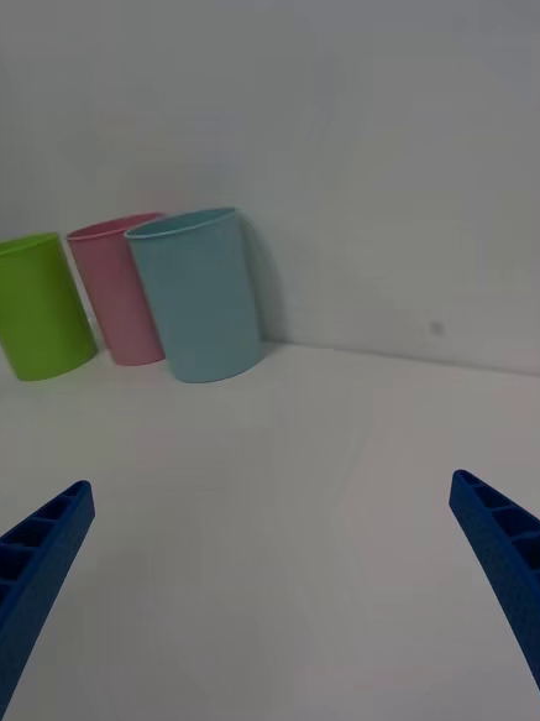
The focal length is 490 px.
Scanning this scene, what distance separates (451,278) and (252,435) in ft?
0.917

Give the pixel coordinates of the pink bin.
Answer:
(118, 287)

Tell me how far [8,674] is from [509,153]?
510 mm

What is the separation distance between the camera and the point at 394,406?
0.529 meters

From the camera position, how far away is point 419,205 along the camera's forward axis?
519 mm

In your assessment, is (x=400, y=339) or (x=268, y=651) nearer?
(x=268, y=651)

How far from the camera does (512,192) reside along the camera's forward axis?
0.456 meters

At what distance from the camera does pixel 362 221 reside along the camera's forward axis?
1.872 feet

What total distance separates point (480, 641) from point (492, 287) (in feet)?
1.132

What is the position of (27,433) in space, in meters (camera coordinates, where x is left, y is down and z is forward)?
(0.325, 0.098, 0.649)

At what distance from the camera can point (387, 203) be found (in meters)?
0.541

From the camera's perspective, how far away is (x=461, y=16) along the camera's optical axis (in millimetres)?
418

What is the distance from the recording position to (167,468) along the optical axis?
1.687 ft

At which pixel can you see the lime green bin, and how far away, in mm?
(35, 307), 759 mm

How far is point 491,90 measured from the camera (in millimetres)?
430

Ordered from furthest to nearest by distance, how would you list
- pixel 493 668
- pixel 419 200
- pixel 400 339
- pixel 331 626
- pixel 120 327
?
pixel 120 327
pixel 400 339
pixel 419 200
pixel 331 626
pixel 493 668

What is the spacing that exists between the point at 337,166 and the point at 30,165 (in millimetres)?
641

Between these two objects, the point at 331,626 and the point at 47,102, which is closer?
the point at 331,626

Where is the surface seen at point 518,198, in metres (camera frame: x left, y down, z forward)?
(-0.236, -0.154, 0.455)
